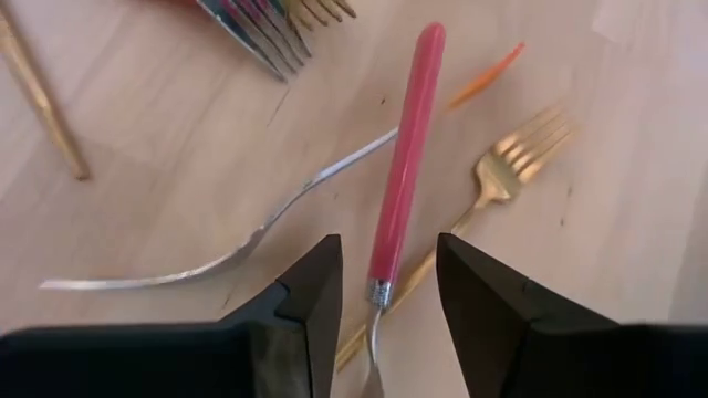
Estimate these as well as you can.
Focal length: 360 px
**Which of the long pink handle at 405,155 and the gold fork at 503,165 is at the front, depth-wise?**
The long pink handle

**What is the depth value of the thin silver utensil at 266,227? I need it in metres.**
0.140 metres

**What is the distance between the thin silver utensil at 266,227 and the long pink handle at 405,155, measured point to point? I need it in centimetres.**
6.1 centimetres

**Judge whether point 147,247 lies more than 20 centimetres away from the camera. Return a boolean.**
False

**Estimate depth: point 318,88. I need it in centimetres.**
15.1 centimetres

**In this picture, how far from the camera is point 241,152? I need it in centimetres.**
14.2 centimetres

